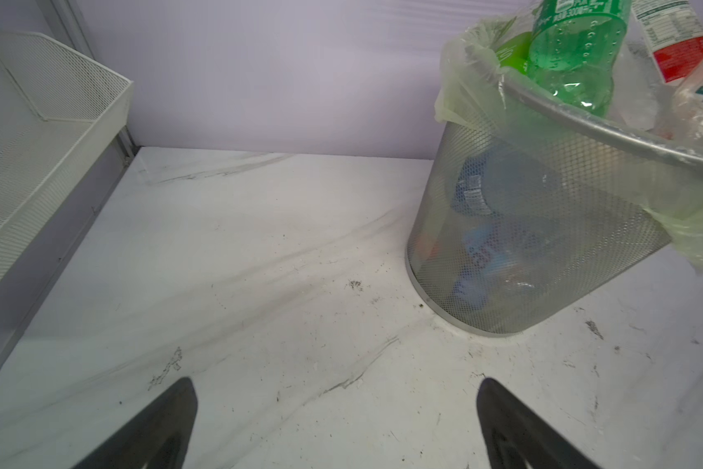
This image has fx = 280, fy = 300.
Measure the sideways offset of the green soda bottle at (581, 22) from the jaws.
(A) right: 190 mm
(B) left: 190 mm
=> (A) right: 190 mm
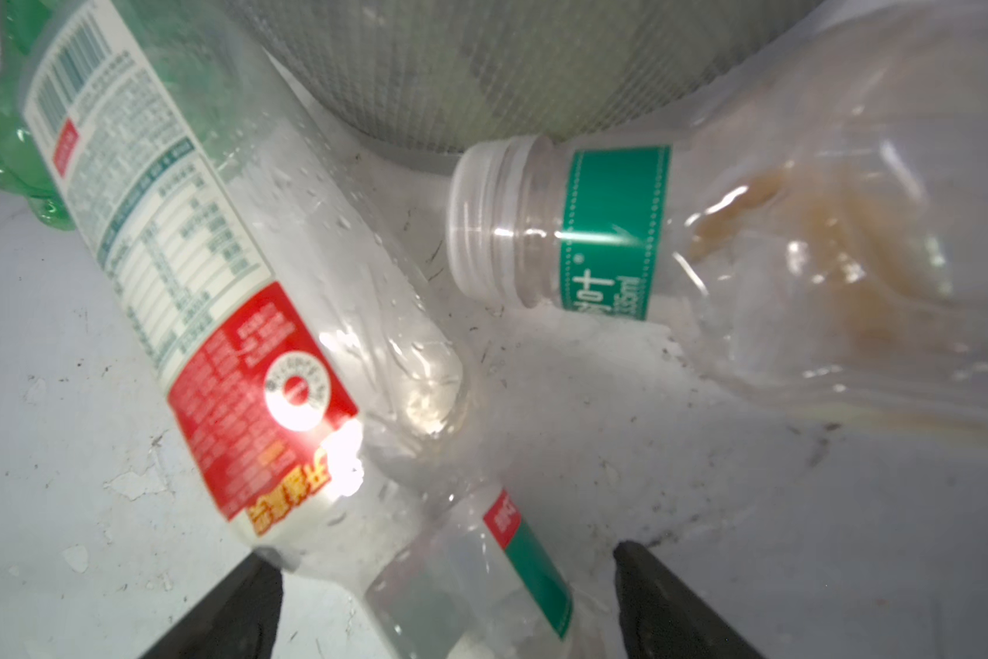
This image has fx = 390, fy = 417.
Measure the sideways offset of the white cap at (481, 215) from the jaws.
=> Right: 11 mm
